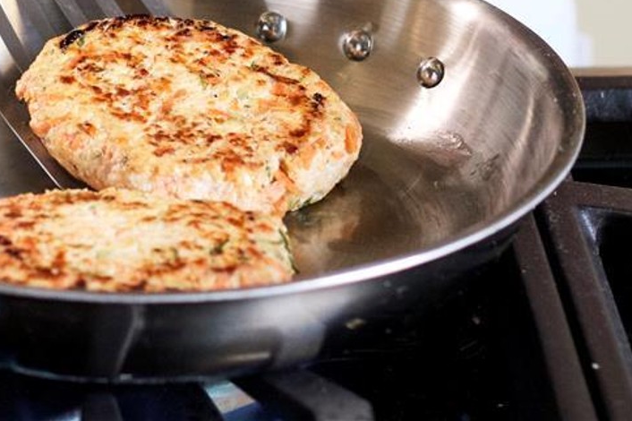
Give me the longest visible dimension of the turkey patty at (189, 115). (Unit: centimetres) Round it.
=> 10 centimeters.
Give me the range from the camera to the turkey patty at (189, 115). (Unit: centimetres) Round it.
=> 71 centimeters.
